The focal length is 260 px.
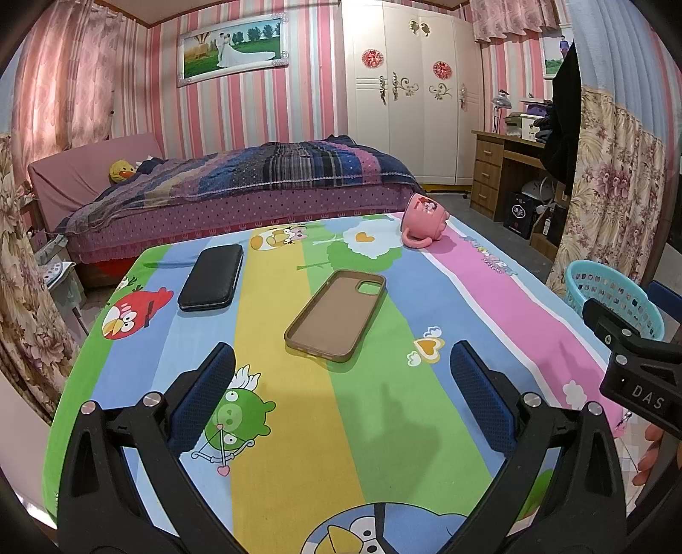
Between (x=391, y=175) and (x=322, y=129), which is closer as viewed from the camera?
(x=391, y=175)

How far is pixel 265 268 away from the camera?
1.295 feet

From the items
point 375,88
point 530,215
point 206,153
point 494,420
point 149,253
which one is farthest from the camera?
point 206,153

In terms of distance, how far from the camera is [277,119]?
101.05 inches

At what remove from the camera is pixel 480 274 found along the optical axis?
0.355 m

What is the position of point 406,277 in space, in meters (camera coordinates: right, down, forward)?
(0.091, 0.009, 0.362)

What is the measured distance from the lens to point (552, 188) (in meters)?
1.395

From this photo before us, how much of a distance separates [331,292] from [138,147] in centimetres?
297.0

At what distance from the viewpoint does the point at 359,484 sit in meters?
0.142

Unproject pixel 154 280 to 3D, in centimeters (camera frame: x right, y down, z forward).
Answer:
(-32.4, 1.5, 37.4)

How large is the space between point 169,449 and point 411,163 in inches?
109.97

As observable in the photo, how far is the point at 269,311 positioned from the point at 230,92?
3.077 metres

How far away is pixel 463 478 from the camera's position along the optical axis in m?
0.134

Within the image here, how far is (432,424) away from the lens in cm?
18.0

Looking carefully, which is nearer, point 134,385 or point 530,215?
point 134,385

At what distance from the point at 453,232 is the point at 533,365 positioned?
317mm

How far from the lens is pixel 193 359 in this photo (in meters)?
0.241

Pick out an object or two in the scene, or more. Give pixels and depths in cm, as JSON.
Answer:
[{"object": "phone case", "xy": [336, 314], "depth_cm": 29.9}, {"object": "worktop", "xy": [383, 426], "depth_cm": 18.4}]
